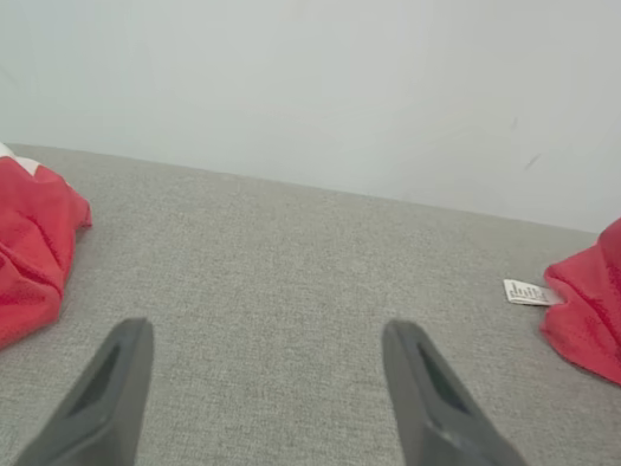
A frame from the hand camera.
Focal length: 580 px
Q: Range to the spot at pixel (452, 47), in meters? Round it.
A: About 0.62 m from the camera.
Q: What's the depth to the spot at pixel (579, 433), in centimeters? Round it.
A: The spot at pixel (579, 433) sits about 25 cm away.
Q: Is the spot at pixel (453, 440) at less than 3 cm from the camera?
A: No
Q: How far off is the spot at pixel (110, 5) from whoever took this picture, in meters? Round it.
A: Depth: 0.60 m.
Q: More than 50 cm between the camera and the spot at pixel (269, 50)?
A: Yes
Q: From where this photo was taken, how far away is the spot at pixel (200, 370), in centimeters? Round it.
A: Its depth is about 24 cm.
